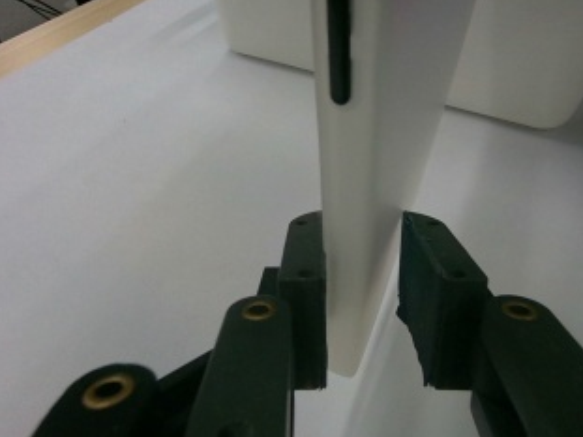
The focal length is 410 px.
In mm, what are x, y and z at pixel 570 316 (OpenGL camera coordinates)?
(125, -44, -170)

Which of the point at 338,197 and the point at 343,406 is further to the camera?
the point at 343,406

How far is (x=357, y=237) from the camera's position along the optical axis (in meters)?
0.085

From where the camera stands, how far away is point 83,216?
9.06 inches

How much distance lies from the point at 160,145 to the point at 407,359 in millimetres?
198

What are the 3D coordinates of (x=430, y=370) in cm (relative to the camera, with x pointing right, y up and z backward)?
(2.8, -3.1, -8.1)

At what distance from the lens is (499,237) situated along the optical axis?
0.203 m

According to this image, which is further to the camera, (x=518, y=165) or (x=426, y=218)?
(x=518, y=165)

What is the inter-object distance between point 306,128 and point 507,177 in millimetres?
130

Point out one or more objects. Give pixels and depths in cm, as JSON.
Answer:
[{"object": "white tray", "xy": [531, 57], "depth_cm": 21.7}]

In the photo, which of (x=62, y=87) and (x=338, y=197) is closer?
(x=338, y=197)

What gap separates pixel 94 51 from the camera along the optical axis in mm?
356

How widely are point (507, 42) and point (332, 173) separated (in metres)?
0.206

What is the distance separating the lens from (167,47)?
0.356 metres

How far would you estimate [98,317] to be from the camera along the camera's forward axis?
0.189m

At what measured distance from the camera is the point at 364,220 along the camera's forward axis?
3.23 inches

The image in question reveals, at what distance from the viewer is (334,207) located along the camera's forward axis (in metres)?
0.080

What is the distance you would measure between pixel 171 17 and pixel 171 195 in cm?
24.5
